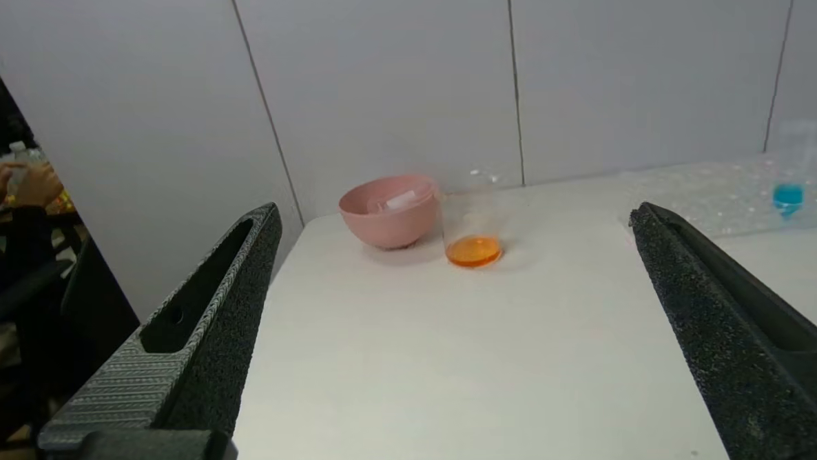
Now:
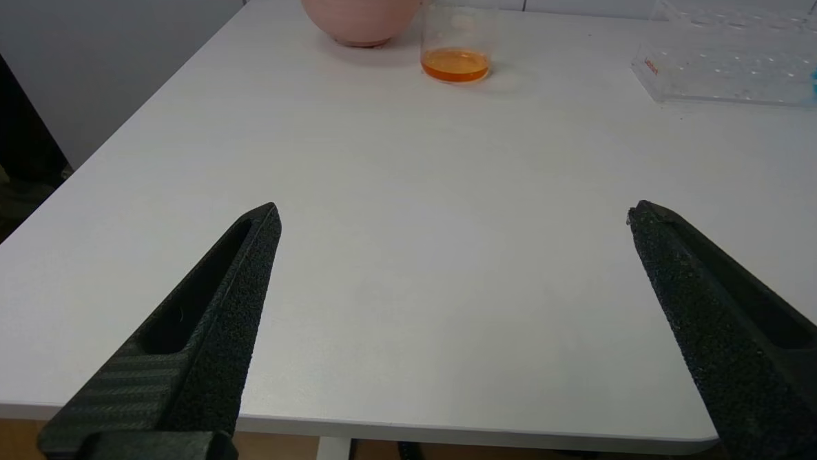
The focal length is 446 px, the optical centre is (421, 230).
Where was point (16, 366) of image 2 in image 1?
out of view
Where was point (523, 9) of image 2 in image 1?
[523, 185]
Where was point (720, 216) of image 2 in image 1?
hidden
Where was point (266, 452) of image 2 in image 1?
out of view
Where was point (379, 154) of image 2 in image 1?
[424, 343]
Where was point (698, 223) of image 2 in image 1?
hidden
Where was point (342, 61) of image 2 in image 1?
[384, 263]
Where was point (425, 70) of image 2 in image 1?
[450, 260]
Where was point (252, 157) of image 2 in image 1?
[327, 363]
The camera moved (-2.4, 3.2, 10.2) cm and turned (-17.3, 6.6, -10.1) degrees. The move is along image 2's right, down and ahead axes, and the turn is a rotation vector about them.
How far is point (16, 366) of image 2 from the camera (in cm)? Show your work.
In image 1: out of view, so can't triangulate
Estimated depth ≈ 22.1 cm
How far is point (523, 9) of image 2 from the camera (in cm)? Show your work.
In image 1: (523, 185)
Lens distortion: small
Corrected for the turn = (523, 185) rotated by (17.3, -6.6, 10.1) degrees = (494, 59)
Parallax in y = 59 - 9 = 50 px
Pixels from centre = 59 - 230 = -171 px
Depth = (focal length * move down - pixels from centre * move ahead) / parallax = (446 * 3.2 - (-171) * 10.2) / 50 = (1427.2 - (-1744.2)) / 50 = 3171.4 / 50 = 63.4 cm
